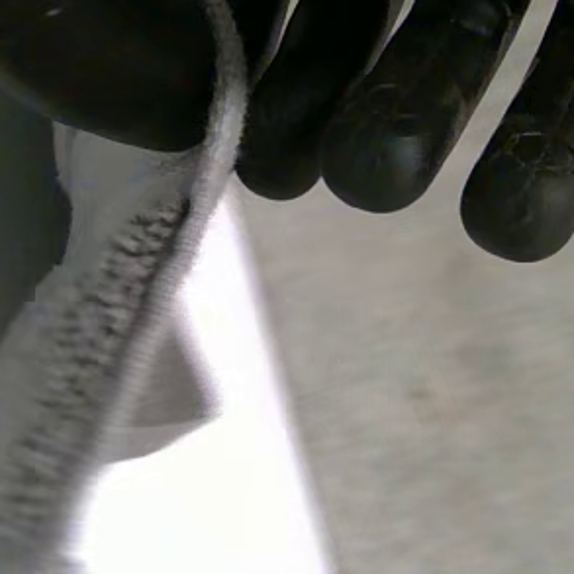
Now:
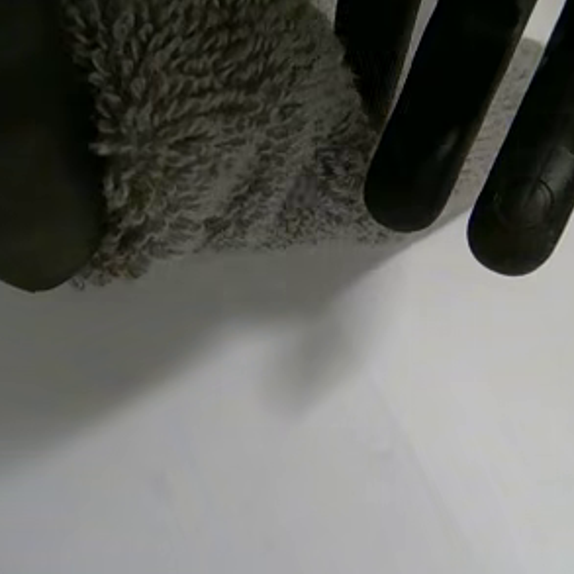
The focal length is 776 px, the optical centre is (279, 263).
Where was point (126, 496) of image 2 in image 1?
out of view
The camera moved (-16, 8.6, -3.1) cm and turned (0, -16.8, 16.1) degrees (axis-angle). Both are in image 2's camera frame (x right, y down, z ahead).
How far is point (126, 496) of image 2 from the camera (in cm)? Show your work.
Same point in image 1: out of view, so can't triangulate
Estimated depth ≈ 12.6 cm
